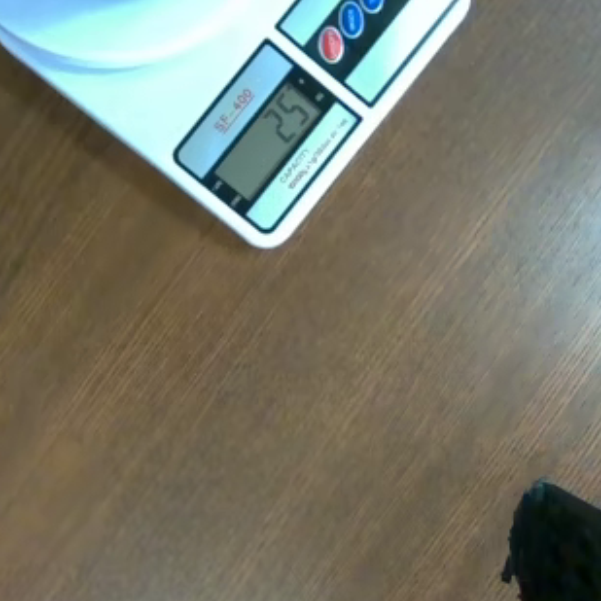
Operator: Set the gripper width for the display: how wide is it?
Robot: 21 millimeters
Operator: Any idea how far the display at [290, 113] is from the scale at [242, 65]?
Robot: 30 millimeters
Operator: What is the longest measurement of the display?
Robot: 51 millimeters
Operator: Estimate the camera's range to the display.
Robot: 279 millimeters
